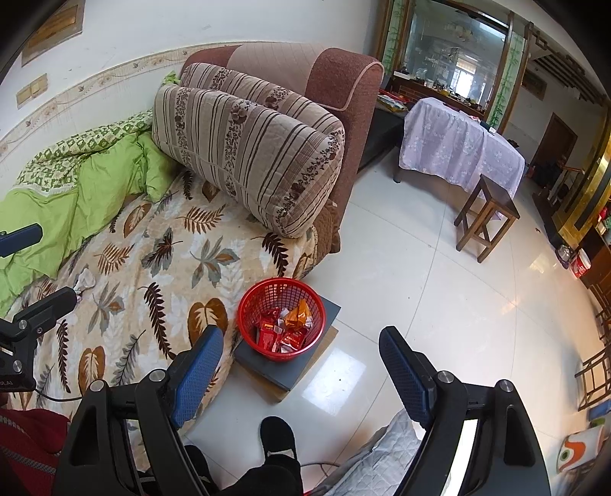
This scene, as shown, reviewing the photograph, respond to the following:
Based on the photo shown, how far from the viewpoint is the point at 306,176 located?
1.692 ft

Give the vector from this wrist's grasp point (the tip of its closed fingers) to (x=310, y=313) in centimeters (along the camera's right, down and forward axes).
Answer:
(2.2, 9.4, 47.6)

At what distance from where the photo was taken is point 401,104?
74.20 inches

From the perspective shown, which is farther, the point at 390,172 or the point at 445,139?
the point at 390,172

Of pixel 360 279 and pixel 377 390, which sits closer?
pixel 377 390

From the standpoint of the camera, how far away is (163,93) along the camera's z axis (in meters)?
0.56

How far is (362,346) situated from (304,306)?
1.610 feet

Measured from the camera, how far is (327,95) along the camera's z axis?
59.4cm

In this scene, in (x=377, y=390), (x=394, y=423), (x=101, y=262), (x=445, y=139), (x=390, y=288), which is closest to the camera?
(x=394, y=423)

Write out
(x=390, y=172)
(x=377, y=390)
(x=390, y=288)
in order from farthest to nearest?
(x=390, y=172), (x=390, y=288), (x=377, y=390)

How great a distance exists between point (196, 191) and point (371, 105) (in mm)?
732

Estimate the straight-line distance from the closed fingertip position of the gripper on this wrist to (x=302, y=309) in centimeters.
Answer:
47.7

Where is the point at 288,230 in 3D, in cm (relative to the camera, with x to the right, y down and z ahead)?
(-3.4, -8.9, 63.0)

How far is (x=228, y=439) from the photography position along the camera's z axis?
0.65 m

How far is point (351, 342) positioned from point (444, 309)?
0.58 metres

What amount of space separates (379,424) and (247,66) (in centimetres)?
148.6

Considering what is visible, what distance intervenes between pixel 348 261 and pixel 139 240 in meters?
0.97

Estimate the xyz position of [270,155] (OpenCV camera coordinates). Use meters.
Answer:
(-0.074, -0.262, 0.524)

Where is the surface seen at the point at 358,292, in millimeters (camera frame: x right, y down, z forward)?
(275, 143, 1106)

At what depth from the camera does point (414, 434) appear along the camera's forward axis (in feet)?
1.46

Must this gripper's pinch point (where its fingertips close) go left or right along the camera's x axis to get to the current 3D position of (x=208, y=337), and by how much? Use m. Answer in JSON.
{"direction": "left", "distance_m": 0.047}

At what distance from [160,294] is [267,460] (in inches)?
24.38

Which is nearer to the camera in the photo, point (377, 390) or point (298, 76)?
point (298, 76)

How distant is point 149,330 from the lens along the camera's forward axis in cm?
47.5

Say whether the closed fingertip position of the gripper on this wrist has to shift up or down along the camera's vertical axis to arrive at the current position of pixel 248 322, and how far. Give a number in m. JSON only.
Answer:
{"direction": "down", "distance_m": 0.119}

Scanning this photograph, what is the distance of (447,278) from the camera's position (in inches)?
47.96

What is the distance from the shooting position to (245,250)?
0.66 m
